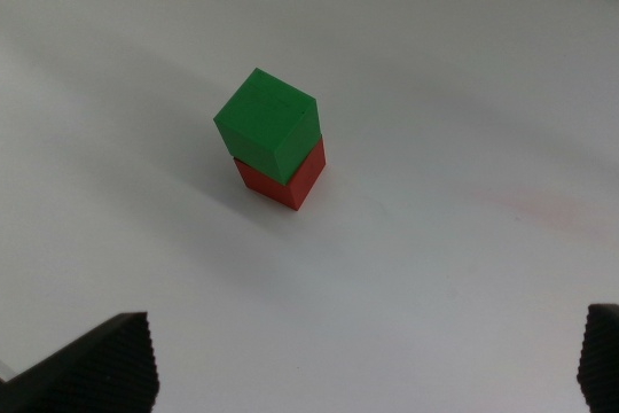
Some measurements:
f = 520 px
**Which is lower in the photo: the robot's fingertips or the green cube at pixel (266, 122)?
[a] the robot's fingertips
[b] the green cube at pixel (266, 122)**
a

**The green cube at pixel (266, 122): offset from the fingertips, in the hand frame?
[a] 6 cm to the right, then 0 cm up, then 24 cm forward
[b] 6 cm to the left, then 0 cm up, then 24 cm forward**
b

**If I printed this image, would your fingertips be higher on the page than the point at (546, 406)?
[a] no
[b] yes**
b

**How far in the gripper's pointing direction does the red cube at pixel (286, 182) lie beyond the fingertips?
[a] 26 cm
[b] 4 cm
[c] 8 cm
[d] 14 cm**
a

